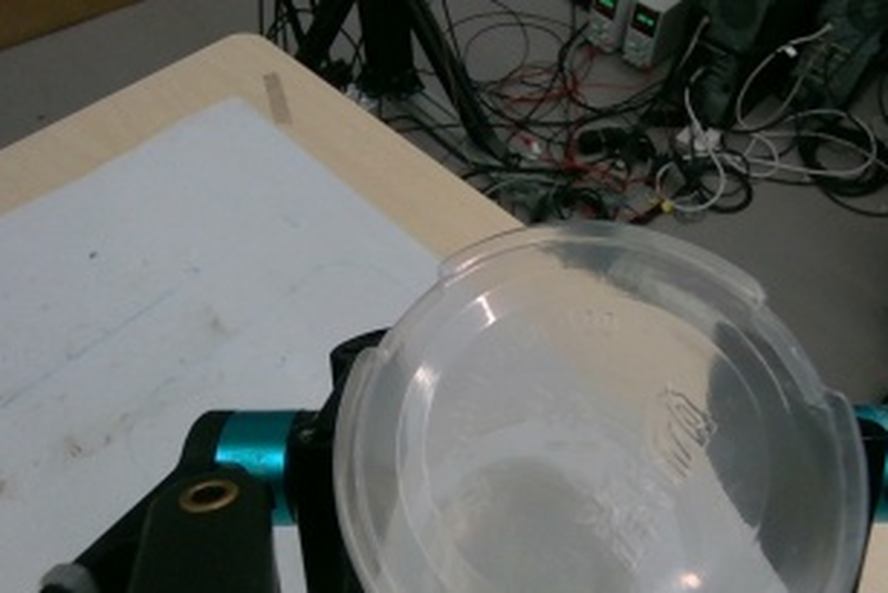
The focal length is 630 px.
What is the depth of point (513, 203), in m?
1.306
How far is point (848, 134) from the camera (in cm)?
138.2
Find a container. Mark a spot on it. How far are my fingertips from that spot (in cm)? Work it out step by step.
Where the fingertips would meet: at (540, 382), depth: about 11.2 cm
Container: at (600, 478), depth: about 8.5 cm
Ahead = object depth - fingertip depth = 8.5 - 11.2 = -2.7 cm
Right of the fingertips: about 0.6 cm
Down from the fingertips: about 1.1 cm
Total distance = sqrt(ahead^2 + right^2 + down^2) = sqrt((-2.7)^2 + 0.6^2 + 1.1^2) = 3.0 cm
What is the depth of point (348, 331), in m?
0.375
